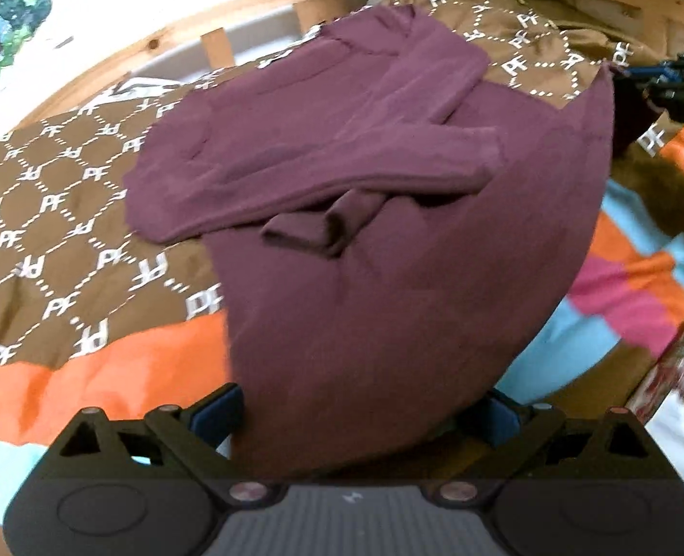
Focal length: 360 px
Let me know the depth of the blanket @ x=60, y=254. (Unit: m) 0.28 metres
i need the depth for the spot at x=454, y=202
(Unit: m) 0.23 metres
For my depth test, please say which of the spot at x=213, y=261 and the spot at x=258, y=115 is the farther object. The spot at x=258, y=115
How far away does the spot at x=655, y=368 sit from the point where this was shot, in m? 0.12 metres
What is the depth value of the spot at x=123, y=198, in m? 0.35 metres
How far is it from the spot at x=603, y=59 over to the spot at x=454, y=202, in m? 0.31 metres
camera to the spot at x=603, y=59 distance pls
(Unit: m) 0.27 metres
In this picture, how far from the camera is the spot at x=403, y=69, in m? 0.39 metres
